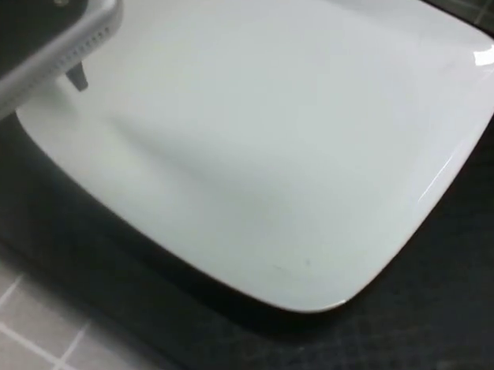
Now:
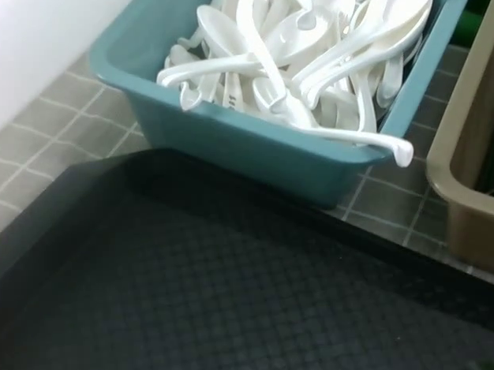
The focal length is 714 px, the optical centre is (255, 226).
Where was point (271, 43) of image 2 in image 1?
out of view
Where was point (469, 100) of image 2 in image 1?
out of view
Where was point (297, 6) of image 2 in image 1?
out of view
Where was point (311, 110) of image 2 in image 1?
out of view
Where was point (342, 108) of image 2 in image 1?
out of view
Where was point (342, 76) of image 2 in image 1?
out of view
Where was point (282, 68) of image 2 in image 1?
out of view
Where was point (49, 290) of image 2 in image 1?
hidden
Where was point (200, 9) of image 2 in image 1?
out of view
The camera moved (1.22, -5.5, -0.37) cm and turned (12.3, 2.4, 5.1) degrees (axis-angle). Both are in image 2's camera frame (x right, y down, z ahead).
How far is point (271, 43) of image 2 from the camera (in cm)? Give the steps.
Same point in image 1: out of view, so can't triangulate
Depth ≈ 56.5 cm
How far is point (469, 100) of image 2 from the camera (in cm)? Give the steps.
Same point in image 1: out of view, so can't triangulate
Depth ≈ 49.9 cm
